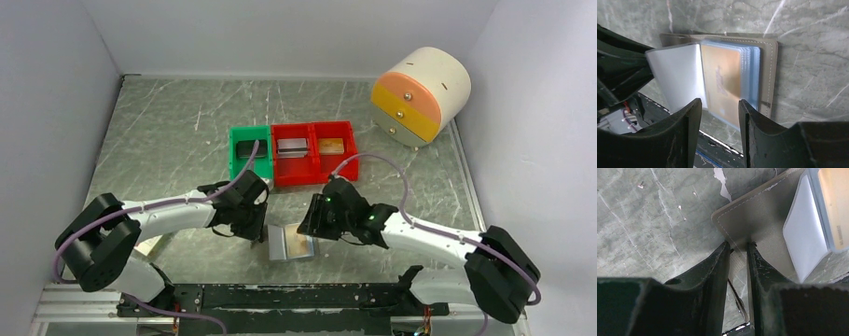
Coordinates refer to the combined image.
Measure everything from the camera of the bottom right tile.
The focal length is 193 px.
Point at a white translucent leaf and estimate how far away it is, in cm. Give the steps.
Position in the image: (805, 227)
Endpoints: (782, 231), (820, 221)
Span in the image = sqrt((820 - 782)**2 + (231 - 221)**2) = 39 px
Actual span ~ 3.1 cm
Depth = focal length * actual span / span in the image = 193 * 3.1 / 39 = 15.3 cm
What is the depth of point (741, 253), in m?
0.158
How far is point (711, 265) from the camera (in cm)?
9.6
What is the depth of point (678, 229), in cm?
13.3
